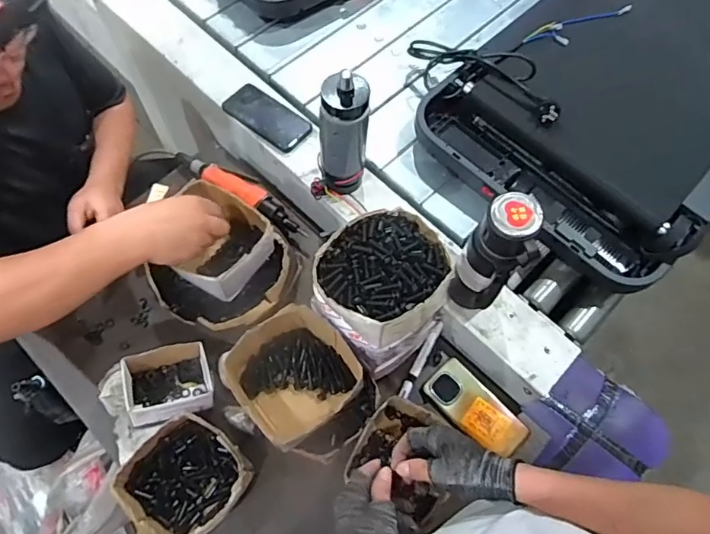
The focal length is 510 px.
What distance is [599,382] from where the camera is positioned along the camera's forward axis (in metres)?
1.187

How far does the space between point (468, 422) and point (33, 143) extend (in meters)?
0.825

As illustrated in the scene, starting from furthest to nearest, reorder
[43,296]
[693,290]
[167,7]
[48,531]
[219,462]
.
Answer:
[693,290], [167,7], [48,531], [219,462], [43,296]

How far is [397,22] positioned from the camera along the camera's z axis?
41.82 inches

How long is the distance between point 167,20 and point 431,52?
0.534 m

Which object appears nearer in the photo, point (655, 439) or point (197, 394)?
point (197, 394)

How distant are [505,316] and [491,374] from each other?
10.0 centimetres

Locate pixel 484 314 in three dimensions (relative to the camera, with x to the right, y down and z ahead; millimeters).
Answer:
(204, 75, 802)

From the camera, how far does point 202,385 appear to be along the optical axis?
0.795m

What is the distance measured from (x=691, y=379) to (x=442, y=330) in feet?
3.924

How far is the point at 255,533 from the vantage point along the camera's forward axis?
2.371ft

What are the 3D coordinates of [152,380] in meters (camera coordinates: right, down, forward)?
(-0.307, 0.172, 0.776)

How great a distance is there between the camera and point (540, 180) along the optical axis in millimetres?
885

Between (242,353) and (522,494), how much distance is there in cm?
39.8

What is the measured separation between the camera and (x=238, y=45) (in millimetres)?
1020

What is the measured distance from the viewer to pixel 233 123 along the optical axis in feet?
3.141

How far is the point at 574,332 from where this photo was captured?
2.640 ft

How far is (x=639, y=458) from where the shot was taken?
1120mm

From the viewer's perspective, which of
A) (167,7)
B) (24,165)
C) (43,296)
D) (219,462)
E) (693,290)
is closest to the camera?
(43,296)

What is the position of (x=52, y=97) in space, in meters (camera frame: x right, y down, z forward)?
(-0.500, -0.280, 0.844)

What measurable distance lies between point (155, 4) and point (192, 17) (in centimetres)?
8.6

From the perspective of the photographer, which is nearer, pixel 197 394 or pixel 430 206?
pixel 197 394

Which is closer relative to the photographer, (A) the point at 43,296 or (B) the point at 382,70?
(A) the point at 43,296
